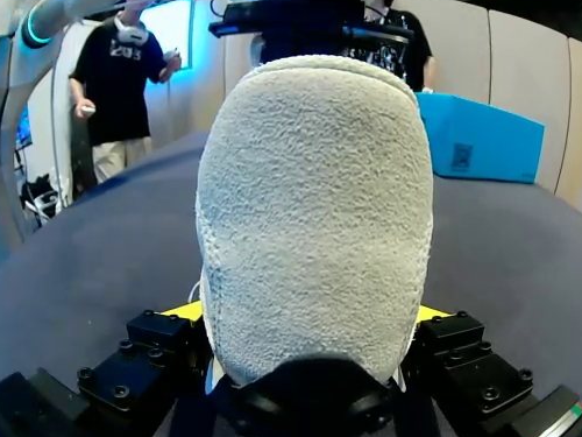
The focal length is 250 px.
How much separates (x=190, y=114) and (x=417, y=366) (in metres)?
2.090

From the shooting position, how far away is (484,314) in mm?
116

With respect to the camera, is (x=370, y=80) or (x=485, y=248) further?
(x=485, y=248)

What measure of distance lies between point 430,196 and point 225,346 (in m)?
0.071

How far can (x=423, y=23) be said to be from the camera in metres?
1.233

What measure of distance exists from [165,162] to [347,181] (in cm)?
52.3

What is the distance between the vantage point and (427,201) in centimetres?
5.8

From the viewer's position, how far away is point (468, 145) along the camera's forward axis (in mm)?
322

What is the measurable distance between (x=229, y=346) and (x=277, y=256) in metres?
0.031

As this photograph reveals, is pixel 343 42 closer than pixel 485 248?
Yes

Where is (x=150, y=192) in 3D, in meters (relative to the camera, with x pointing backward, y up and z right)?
(-0.320, 0.037, -0.209)

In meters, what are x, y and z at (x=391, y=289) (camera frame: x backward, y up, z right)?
(-0.056, -0.018, 0.025)

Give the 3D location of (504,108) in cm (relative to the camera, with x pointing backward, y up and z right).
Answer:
(-124.5, 87.4, 168.8)

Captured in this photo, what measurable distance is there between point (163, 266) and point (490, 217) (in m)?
0.354

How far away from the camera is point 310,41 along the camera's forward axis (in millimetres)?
124

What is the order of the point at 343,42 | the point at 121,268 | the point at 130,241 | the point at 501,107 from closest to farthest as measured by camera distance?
the point at 343,42 < the point at 121,268 < the point at 130,241 < the point at 501,107

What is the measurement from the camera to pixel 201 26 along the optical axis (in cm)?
140.5

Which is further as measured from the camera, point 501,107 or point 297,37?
point 501,107

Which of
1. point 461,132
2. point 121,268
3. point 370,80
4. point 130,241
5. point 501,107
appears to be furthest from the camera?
point 501,107

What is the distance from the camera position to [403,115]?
0.054 m

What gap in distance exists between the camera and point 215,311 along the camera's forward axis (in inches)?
2.46

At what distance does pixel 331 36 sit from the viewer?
0.394 feet

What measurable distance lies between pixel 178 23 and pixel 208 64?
1.545 feet
